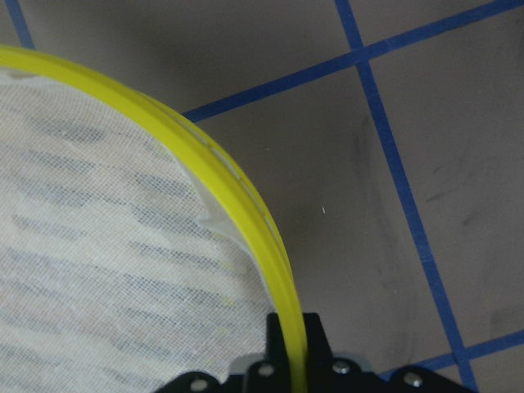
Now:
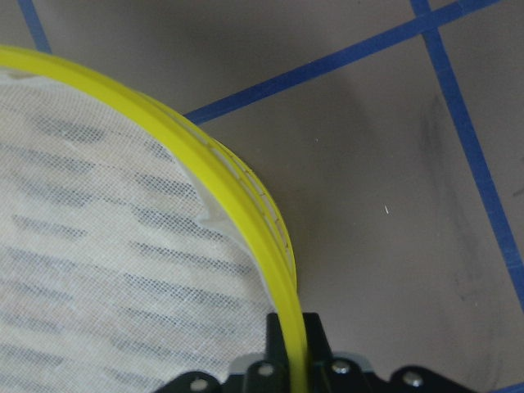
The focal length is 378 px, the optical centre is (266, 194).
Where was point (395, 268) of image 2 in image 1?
[330, 259]
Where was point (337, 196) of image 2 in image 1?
[283, 198]
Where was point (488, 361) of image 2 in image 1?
[404, 339]
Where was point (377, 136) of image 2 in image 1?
[317, 148]
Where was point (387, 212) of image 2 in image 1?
[324, 212]
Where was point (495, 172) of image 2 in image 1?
[412, 181]
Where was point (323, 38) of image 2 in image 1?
[275, 64]
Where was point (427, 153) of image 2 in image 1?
[358, 164]
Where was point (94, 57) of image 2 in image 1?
hidden
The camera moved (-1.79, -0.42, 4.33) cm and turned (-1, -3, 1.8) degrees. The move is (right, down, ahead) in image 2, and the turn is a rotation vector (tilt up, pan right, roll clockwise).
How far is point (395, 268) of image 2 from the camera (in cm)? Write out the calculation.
In image 1: (330, 259)
Lens distortion: small
Without the rotation = (330, 259) rotated by (1, 3, -1.8) degrees = (352, 251)
Disparity in x = 352 − 395 = -43 px
Pixels from centre = 352 − 266 = 86 px
Depth = (focal length × move right − pixels from centre × move ahead) / disparity = (378 × (-1.79) − 86 × 4.33) / (-43) = (-676.62 − 372.38) / (-43) = -1049 / (-43) = 24.4 cm
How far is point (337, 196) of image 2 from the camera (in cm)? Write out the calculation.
In image 1: (283, 198)
Lens distortion: small
Without the rotation = (283, 198) rotated by (1, 3, -1.8) degrees = (303, 191)
Disparity in x = 303 − 337 = -34 px
Pixels from centre = 303 − 266 = 37 px
Depth = (focal length × move right − pixels from centre × move ahead) / disparity = (378 × (-1.79) − 37 × 4.33) / (-34) = (-676.62 − 160.21) / (-34) = -836.83 / (-34) = 24.6 cm
